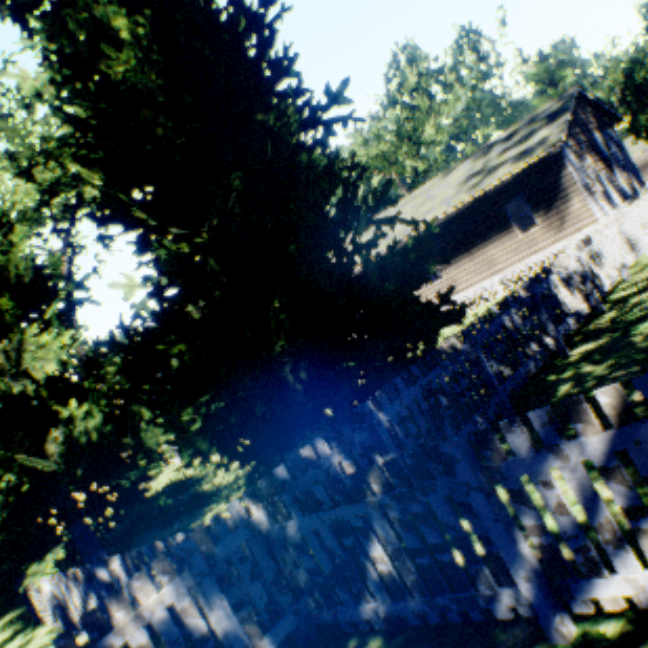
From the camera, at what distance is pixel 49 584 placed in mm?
11108

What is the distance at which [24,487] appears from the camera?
12.0 meters

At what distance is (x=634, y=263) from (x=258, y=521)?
15.0m

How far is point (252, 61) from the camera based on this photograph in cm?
999

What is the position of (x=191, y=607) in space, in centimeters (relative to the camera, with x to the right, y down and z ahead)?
(-96, 208, 499)

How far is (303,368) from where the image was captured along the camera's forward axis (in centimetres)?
840

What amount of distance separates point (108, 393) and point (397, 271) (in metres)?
6.62

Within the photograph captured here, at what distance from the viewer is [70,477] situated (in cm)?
1236

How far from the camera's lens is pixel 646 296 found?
486 inches

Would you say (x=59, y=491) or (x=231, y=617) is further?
(x=59, y=491)

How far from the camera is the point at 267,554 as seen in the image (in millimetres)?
5621

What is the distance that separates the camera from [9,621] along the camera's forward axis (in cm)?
1585

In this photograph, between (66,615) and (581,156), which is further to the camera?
(581,156)

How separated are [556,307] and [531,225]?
1070 inches

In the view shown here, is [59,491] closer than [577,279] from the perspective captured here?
No

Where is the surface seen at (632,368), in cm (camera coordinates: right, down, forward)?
(399, 57, 853)

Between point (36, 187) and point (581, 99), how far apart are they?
80.4ft

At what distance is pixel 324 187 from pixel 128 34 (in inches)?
128

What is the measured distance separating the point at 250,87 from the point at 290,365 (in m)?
3.76

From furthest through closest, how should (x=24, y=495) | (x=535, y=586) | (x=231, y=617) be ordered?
(x=24, y=495), (x=231, y=617), (x=535, y=586)

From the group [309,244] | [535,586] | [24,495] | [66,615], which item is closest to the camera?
[535,586]

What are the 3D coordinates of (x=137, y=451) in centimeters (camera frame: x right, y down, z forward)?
(-379, 261, 1388)

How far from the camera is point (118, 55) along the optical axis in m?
8.25
